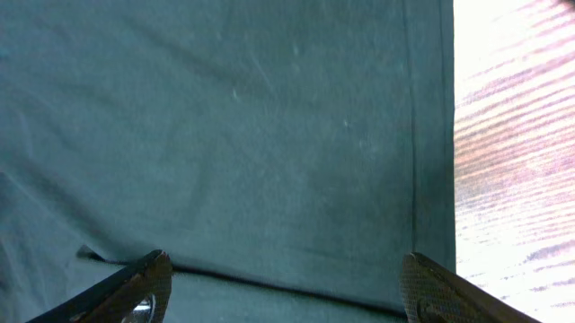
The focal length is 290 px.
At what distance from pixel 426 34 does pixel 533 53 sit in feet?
0.17

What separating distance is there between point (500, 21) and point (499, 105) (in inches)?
1.66

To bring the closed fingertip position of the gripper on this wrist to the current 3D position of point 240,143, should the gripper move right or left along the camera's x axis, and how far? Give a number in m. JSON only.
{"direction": "left", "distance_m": 0.033}

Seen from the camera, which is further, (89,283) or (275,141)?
(89,283)

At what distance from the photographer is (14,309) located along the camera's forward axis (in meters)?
0.38

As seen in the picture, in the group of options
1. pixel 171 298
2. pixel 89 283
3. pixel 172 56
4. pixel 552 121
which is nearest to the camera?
pixel 552 121

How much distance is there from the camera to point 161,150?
0.801 feet

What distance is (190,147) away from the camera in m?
0.23

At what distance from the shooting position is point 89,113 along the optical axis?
26.8 cm

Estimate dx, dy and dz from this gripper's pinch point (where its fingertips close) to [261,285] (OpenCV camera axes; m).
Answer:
(-0.018, 0.065, 0.136)

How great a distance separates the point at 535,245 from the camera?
0.16 meters

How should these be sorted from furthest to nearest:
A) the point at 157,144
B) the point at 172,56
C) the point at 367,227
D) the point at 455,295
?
1. the point at 157,144
2. the point at 172,56
3. the point at 367,227
4. the point at 455,295

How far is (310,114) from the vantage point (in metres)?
0.19

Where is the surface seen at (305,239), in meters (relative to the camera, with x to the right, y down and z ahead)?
(0.015, 0.057, 0.209)

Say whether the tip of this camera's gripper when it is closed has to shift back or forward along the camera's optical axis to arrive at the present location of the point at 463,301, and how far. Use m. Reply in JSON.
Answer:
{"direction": "back", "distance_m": 0.032}

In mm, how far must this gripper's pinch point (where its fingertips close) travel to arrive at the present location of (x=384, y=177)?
110

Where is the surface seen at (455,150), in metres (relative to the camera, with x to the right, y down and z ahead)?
(0.097, -0.006, 0.165)

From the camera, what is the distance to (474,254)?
0.17 m

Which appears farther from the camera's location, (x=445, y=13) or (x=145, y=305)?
(x=445, y=13)

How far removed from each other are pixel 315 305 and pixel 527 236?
0.461ft

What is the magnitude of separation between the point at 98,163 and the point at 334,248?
231mm

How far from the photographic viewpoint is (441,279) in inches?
2.82

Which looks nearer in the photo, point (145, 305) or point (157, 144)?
point (145, 305)

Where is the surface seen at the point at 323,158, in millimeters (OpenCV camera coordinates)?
(26, -1, 194)

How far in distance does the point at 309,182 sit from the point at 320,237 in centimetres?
4.0

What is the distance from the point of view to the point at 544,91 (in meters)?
0.15

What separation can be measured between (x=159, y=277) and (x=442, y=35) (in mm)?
176
